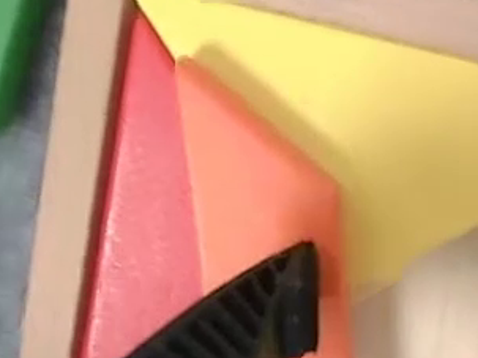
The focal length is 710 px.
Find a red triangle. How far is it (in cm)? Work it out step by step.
Pixel: (147, 279)
Opposite edges: (104, 204), (193, 218)
Size in pixels = √((193 − 104)² + (218 − 204)²) = 90 px
Real size ≈ 1.7 cm
Distance from the camera = focal length × real size ÷ size in pixels = 710 × 1.7 ÷ 90 = 13.4 cm
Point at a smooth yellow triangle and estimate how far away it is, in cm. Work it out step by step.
Pixel: (434, 139)
Opposite edges: (347, 259), (400, 44)
Size in pixels = √((400 − 347)² + (259 − 44)²) = 221 px
Real size ≈ 4.0 cm
Distance from the camera = focal length × real size ÷ size in pixels = 710 × 4.0 ÷ 221 = 12.9 cm
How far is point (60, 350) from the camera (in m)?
0.14
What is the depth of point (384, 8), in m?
0.12
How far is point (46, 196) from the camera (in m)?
0.13
